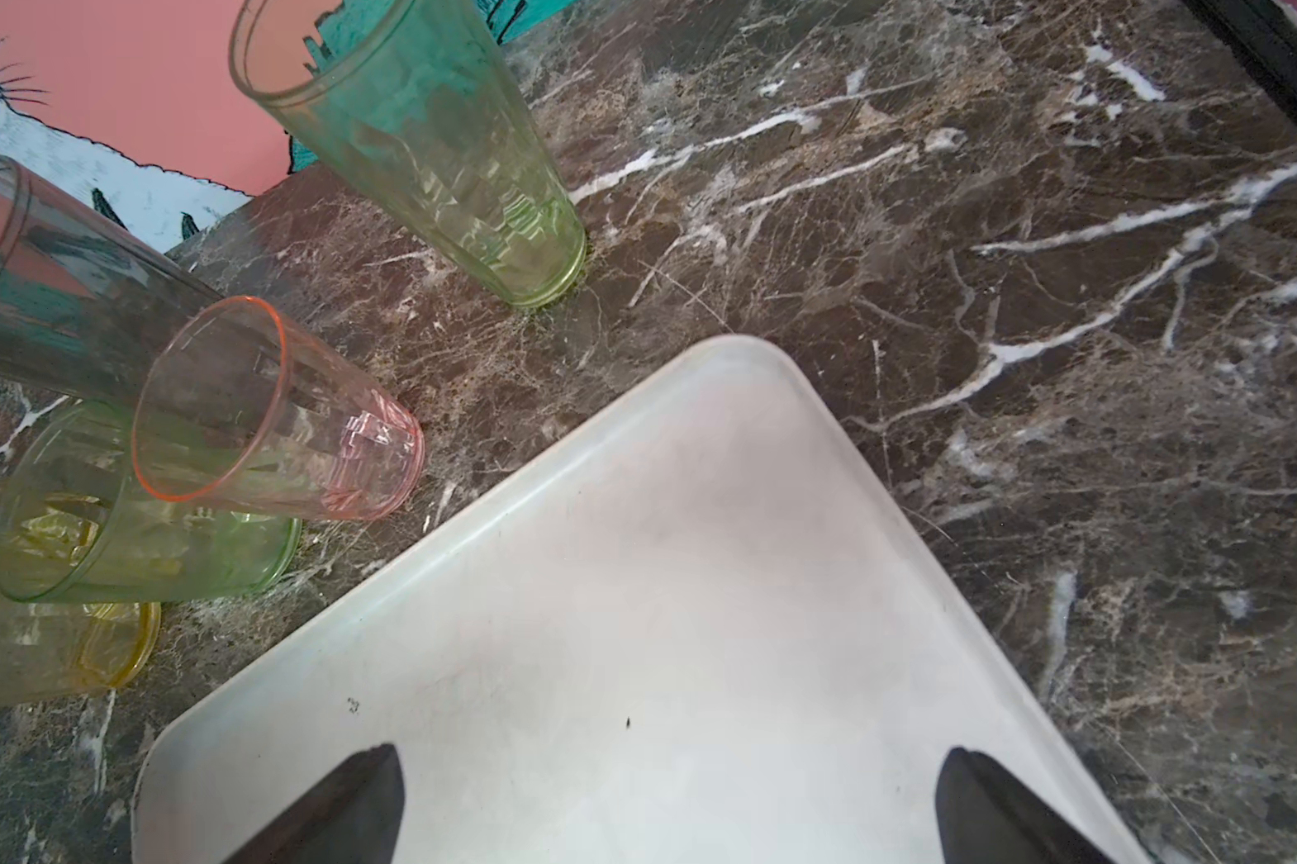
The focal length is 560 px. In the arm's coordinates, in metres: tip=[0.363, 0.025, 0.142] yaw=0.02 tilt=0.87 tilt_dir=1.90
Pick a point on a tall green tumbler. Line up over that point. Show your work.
Tall green tumbler: at (366, 56)
Where the gripper would land: (776, 728)
Gap right in the picture ≈ -0.090 m
Gap up in the picture ≈ 0.188 m
Picture right, in the arm's axes = (cos(yaw), sin(yaw)) = (cos(0.02), sin(0.02)) = (1.000, 0.020)
Picture up, in the arm's axes = (-sin(yaw), cos(yaw)) = (-0.020, 1.000)
Move = gap right × picture right + gap up × picture up = -0.090 × (1.000, 0.020) + 0.188 × (-0.020, 1.000) = (-0.094, 0.186) m
New position = tip + move = (0.363, 0.025) + (-0.094, 0.186) = (0.269, 0.211) m
Distance to move = √((-0.094)² + 0.186²) = 0.208 m
Lined up to begin with (within 0.02 m)? 0.208 ≥ 0.02, so no
